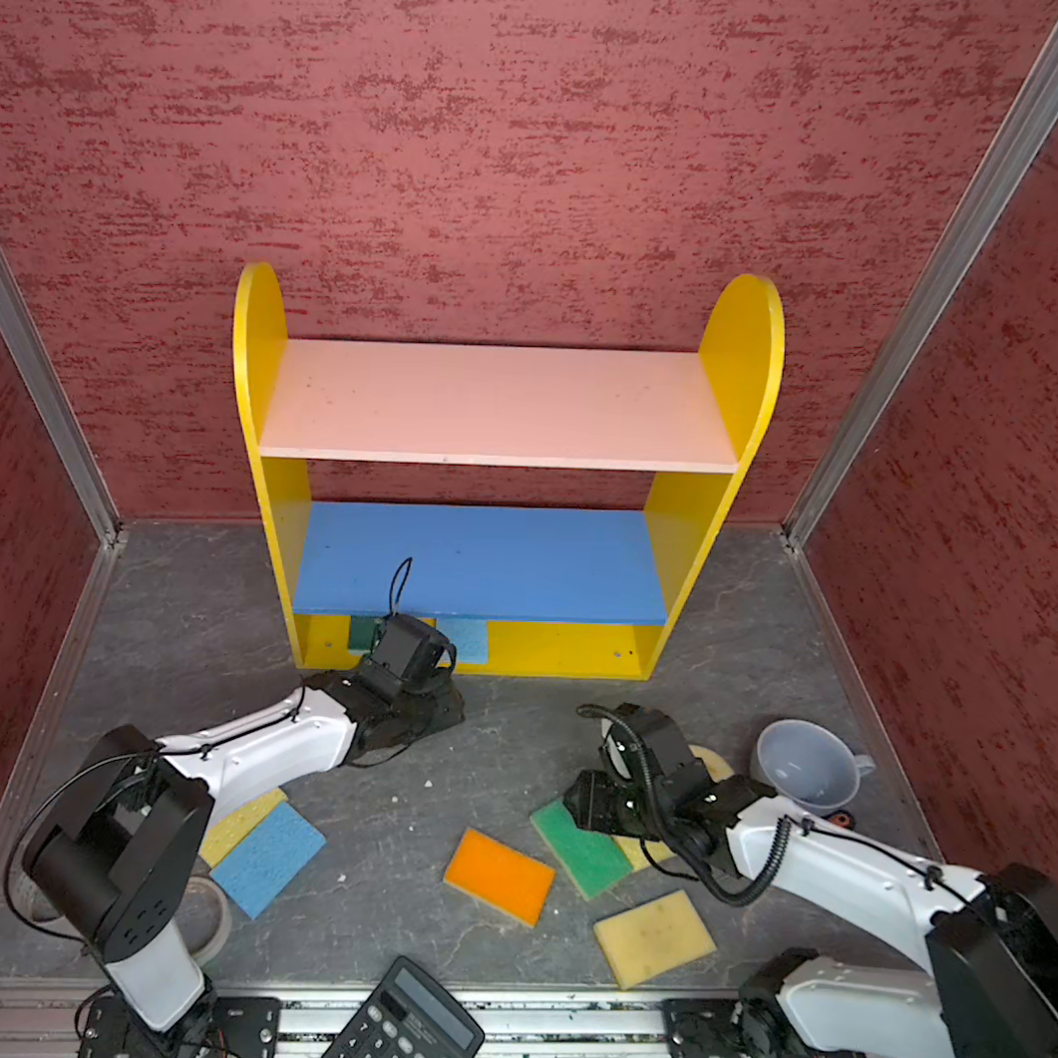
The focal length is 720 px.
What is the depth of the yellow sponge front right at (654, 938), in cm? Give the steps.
Edges: (606, 957), (701, 919)
True size ~ 11.7 cm
Size in the image = sqrt((701 - 606)**2 + (957 - 919)**2) = 102 px
Depth = focal length * true size / size in the image = 720 * 11.7 / 102 = 82.6 cm
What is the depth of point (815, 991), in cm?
61.3
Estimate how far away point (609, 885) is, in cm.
85.0
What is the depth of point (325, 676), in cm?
67.7
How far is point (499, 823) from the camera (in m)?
0.91
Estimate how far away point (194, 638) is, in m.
1.09
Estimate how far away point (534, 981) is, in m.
0.79
